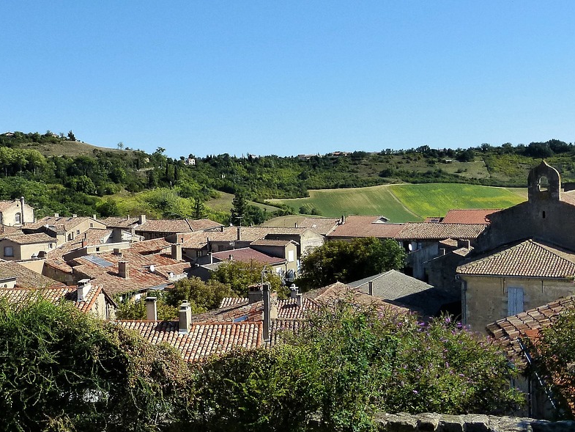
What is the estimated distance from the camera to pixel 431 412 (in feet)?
37.9

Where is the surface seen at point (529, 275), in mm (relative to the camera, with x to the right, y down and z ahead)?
(8705, 2145, 24295)

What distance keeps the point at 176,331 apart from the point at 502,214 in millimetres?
17629

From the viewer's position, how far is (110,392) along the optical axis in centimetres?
982

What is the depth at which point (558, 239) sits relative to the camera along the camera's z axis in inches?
1131

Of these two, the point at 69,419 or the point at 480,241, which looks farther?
the point at 480,241

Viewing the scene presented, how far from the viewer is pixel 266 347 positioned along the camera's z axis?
33.4ft

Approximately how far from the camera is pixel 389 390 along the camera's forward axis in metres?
11.6

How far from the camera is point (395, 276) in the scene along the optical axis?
1536 inches

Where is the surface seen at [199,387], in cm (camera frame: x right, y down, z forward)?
(-138, 267, 998)

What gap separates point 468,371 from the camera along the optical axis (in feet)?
42.7

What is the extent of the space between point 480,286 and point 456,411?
14.0 metres

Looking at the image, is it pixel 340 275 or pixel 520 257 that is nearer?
pixel 520 257

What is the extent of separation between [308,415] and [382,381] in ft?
5.01

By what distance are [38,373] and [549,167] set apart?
2486 centimetres

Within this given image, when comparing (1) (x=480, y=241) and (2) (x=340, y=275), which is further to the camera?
(2) (x=340, y=275)

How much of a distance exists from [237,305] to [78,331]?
20.8 meters

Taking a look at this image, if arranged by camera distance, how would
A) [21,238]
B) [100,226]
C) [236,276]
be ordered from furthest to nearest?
[100,226]
[21,238]
[236,276]

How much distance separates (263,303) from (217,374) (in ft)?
46.4

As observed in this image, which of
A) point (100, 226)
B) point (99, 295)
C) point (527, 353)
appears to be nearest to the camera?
point (527, 353)

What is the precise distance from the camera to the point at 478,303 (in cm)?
2547

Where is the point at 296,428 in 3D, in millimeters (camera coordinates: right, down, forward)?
(116, 3189, 9772)

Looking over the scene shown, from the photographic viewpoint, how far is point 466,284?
83.6 feet
